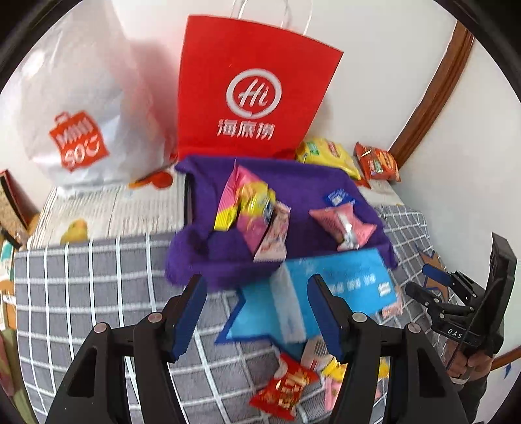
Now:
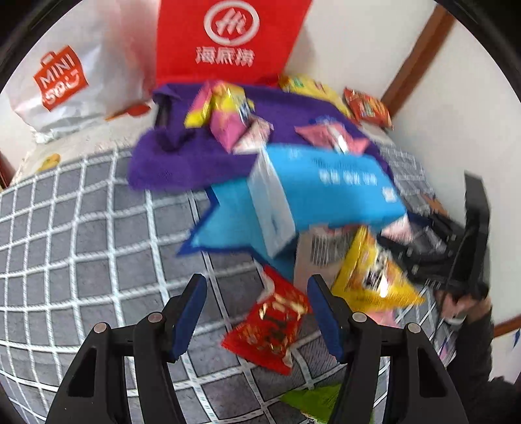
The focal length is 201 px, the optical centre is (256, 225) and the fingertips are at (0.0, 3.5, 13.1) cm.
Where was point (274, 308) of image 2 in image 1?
[286, 383]
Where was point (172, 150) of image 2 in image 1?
[202, 246]
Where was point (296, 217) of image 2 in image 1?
[306, 329]
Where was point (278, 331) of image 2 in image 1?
[288, 396]
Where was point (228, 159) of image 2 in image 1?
[253, 266]
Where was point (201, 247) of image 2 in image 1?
[233, 337]
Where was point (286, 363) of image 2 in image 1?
[292, 414]
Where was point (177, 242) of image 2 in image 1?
[214, 333]
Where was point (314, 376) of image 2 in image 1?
[309, 420]
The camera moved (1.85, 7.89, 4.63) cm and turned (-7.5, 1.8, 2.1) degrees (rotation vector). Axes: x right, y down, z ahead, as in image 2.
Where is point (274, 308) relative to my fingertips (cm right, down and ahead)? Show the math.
Match in image 1: (286, 383)
Lens distortion: too large to triangulate
Estimated depth ≈ 12.9 cm
Right of the camera ≈ 1.2 cm
Down from the camera ≈ 5.7 cm
From the fingertips = (right, down, depth) − fingertips = (1.2, 5.7, 12.9) − (0.0, 3.5, 13.1) = (1.2, 2.2, -0.2) cm
Would closing now pinch that exact spot? no
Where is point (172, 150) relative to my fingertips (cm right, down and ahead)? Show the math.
Match in image 1: (202, 246)
Lens distortion: too large to triangulate
Estimated depth ≈ 19.7 cm
Right of the camera ≈ -9.4 cm
Down from the camera ≈ -8.4 cm
From the fingertips = (right, down, depth) − fingertips = (-9.4, -8.4, 19.7) − (0.0, 3.5, 13.1) = (-9.4, -11.9, 6.6) cm
Would closing now pinch that exact spot? no
